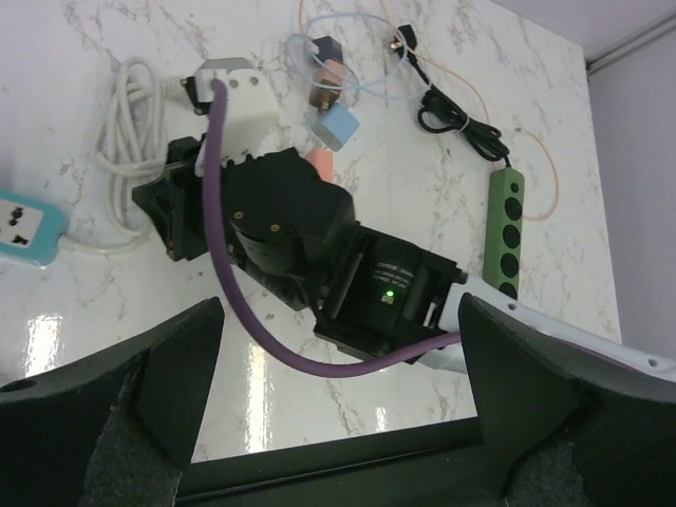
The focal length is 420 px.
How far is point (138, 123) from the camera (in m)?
0.42
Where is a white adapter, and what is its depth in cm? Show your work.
Pixel: (251, 100)
Edges: (220, 58), (256, 148)
Span in the image = √((256 - 220)² + (148 - 58)²) = 97 px
Real span ≈ 7.0 cm
Distance from the camera = focal length · real span / span in the image = 420 · 7.0 / 97 = 30.3 cm
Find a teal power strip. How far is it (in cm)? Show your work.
Pixel: (34, 224)
Edges: (18, 259), (35, 200)
Span in the image = √((35 - 18)² + (259 - 200)²) = 61 px
Real span ≈ 5.0 cm
Distance from the camera = focal length · real span / span in the image = 420 · 5.0 / 61 = 34.4 cm
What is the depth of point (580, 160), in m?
0.80
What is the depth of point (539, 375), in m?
0.09
